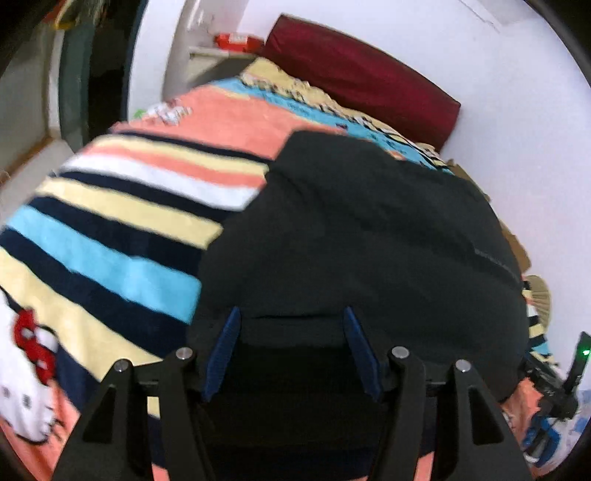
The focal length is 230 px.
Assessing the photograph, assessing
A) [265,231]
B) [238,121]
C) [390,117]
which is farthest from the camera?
[390,117]

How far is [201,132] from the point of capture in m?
0.400

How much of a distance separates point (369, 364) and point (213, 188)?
0.281 m

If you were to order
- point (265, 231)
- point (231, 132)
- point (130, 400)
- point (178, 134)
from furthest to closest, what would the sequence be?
point (231, 132) → point (178, 134) → point (265, 231) → point (130, 400)

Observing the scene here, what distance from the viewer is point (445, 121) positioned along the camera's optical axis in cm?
117.2

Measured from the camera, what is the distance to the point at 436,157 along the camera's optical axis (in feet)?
3.838

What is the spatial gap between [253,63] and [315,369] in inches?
60.17

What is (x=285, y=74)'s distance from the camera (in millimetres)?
1073

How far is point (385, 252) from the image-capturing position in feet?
0.495

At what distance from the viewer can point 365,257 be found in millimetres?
148

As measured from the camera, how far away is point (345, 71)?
1061 millimetres

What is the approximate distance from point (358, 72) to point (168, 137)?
1310 mm

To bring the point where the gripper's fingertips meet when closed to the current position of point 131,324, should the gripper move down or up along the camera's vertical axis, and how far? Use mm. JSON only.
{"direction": "down", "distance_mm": 26}

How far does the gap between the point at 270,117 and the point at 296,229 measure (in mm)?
603

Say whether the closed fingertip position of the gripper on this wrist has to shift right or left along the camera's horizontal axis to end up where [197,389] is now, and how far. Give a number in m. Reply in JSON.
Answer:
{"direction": "left", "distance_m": 0.030}

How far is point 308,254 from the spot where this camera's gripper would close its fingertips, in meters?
0.037

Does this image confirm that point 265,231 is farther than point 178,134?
No

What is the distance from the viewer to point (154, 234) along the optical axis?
8.19 inches

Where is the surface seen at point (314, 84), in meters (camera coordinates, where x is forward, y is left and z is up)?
(1.134, -0.138, 1.024)

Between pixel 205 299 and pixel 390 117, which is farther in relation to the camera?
pixel 390 117

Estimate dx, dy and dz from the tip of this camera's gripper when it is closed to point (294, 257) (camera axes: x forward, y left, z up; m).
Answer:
(0.013, -0.002, 0.030)

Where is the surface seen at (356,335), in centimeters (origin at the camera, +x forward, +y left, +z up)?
(9.3, -2.8, -3.8)

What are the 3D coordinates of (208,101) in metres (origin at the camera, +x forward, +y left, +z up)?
(0.561, 0.263, 0.458)

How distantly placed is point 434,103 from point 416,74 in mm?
247

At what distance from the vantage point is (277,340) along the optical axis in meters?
0.115

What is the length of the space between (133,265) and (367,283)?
0.675 feet
